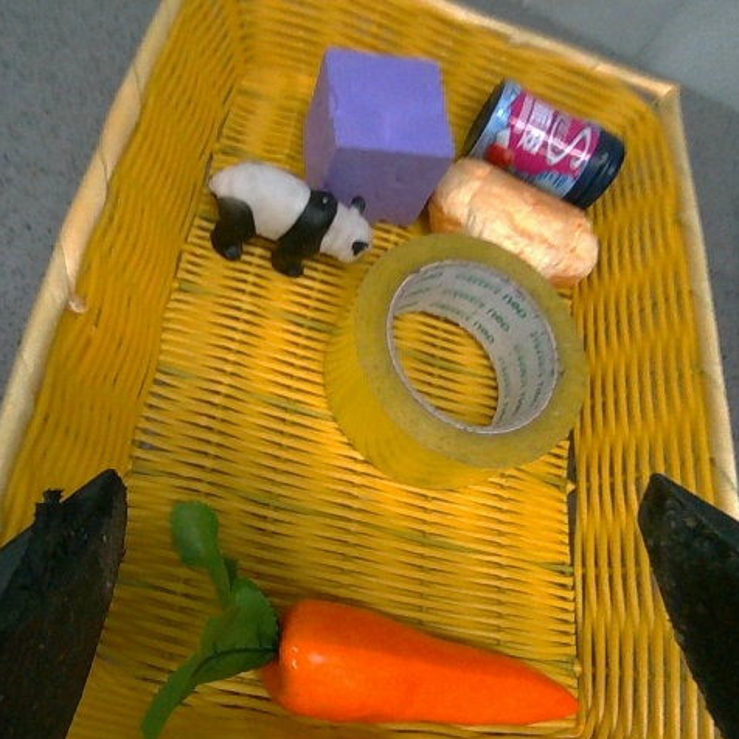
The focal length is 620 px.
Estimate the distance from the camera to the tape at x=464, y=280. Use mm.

291 mm

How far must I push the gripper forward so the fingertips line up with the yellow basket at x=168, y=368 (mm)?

162 mm

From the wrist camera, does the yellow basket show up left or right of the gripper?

left

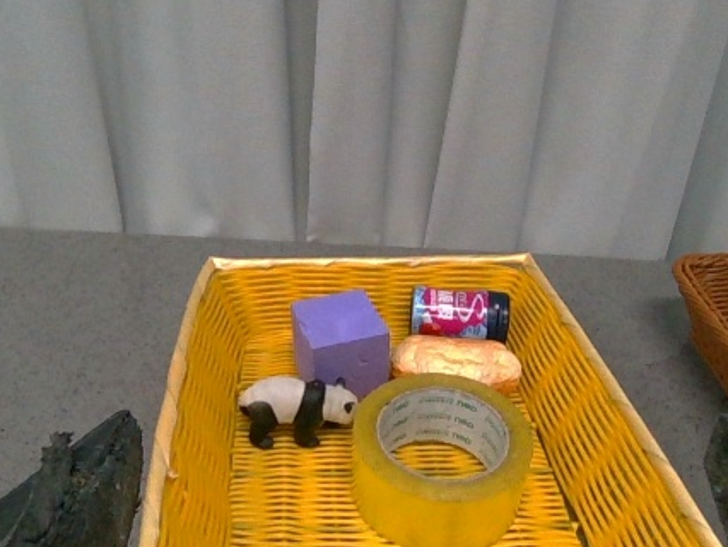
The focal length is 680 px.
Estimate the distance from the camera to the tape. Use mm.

382 mm

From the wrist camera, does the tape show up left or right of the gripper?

right

